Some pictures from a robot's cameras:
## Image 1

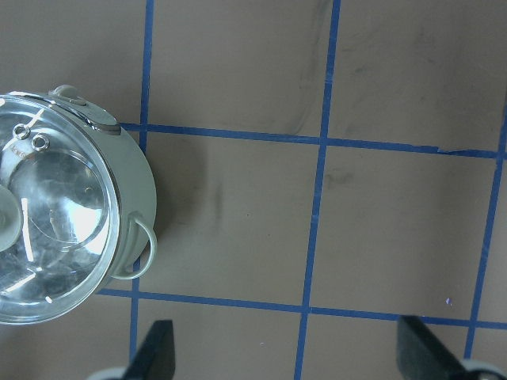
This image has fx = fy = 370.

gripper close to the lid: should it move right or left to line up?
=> Left
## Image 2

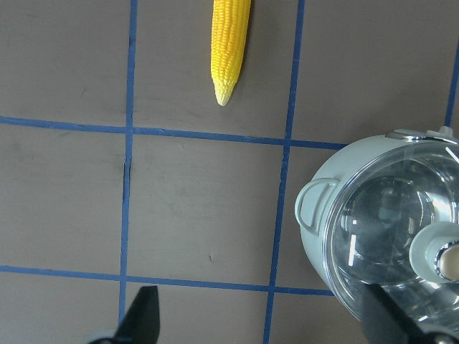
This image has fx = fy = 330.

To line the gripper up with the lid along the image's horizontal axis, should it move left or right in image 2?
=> Right
